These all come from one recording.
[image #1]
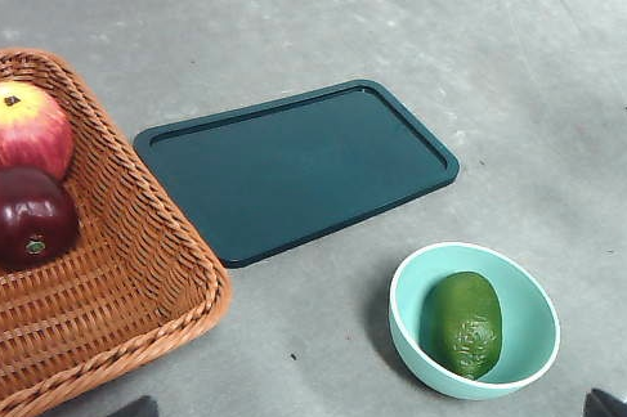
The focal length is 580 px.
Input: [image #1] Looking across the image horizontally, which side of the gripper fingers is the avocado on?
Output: Right
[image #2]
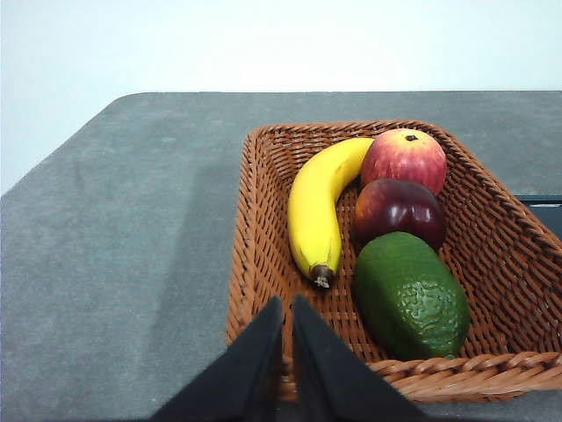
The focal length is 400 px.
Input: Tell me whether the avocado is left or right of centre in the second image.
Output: Right
